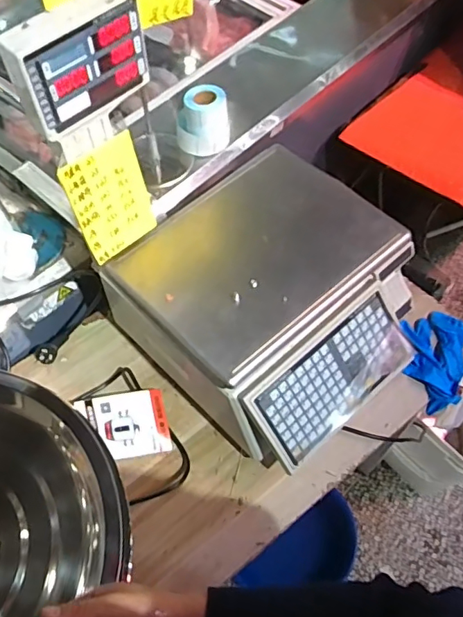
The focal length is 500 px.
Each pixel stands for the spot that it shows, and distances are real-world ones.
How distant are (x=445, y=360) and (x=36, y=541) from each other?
67.4cm

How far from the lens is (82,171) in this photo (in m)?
0.64

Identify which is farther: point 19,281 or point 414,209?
point 414,209

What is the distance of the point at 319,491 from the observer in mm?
744

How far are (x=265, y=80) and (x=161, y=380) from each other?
2.257 ft

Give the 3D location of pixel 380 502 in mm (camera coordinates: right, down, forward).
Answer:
(434, 566, 1435)

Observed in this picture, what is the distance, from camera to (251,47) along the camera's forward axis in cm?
115.1

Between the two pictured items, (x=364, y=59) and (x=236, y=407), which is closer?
(x=236, y=407)

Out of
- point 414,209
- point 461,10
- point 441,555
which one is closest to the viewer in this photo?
point 441,555

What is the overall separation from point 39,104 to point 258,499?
581 millimetres

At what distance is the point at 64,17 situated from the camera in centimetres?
53.4

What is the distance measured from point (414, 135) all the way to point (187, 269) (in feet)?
2.62

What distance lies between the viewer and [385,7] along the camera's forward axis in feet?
4.13

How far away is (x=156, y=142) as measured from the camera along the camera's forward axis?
3.172 ft

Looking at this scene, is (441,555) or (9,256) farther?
(441,555)

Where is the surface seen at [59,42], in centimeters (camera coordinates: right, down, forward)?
(-17.3, -26.1, 53.3)

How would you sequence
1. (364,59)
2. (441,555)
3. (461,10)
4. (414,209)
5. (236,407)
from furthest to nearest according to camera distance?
1. (414,209)
2. (461,10)
3. (441,555)
4. (364,59)
5. (236,407)

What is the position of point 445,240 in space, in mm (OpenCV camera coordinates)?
(790, -238, 1982)

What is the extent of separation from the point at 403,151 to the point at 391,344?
65.5cm

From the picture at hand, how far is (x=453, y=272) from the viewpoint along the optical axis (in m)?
1.90

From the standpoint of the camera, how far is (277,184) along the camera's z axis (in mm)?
807

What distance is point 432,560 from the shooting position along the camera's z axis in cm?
134.5

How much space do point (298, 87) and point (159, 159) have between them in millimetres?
344
